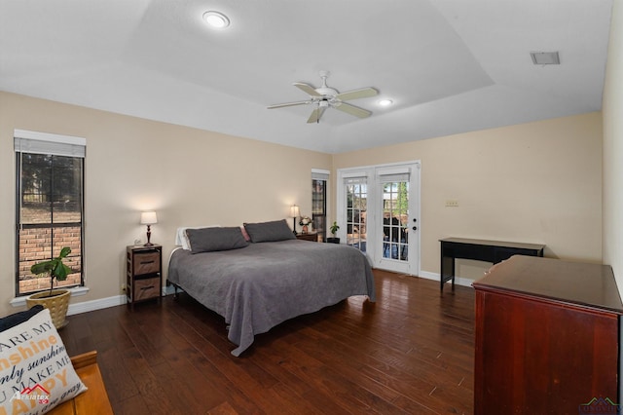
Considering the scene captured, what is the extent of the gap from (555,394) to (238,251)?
324 cm

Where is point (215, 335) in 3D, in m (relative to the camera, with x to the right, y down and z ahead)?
(-0.95, 1.27, 2.79)

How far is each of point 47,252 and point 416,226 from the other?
5277mm

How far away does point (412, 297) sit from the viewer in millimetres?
3934

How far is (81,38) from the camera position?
8.04 feet

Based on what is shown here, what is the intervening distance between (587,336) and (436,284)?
3.47 m

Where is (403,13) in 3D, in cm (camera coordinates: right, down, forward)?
(70, -147, 214)

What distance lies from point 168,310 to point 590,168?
545cm

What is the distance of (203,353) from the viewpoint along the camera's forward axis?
2.46m

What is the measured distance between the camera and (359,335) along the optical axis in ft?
9.18

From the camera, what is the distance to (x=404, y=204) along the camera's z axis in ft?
17.3

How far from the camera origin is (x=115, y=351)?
8.15 feet

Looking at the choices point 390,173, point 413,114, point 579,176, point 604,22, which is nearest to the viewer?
point 604,22

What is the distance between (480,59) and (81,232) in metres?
4.84

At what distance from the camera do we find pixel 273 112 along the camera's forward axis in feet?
15.0

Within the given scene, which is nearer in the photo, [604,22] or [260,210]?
[604,22]

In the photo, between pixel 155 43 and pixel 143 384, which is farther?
pixel 155 43

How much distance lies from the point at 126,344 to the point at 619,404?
335cm

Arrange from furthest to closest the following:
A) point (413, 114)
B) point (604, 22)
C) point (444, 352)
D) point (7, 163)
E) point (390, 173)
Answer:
point (390, 173), point (413, 114), point (7, 163), point (444, 352), point (604, 22)

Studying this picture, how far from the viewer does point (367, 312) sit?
11.2 ft

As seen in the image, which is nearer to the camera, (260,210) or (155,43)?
(155,43)

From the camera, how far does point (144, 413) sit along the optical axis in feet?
5.79

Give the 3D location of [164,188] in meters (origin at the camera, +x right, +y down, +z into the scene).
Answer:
(-2.11, -0.27, 4.05)
